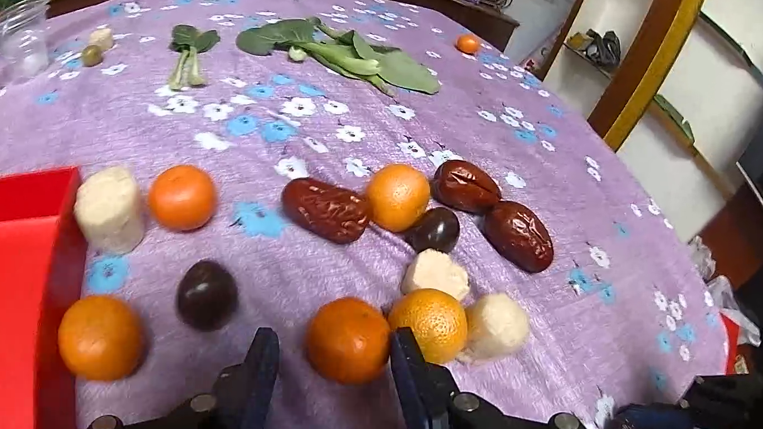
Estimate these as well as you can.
Is the 13 millimetres finger gap wide enough to fit the small orange at x=399, y=192?
=> No.
I'm curious, is the dark date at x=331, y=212 narrower than 10 millimetres?
=> No.
where is the dark date at x=331, y=212 relative to the small orange at x=399, y=192 in camera left/right, up/down, forward/back terms?
=> 33 millimetres left, 11 millimetres down, 5 millimetres back.
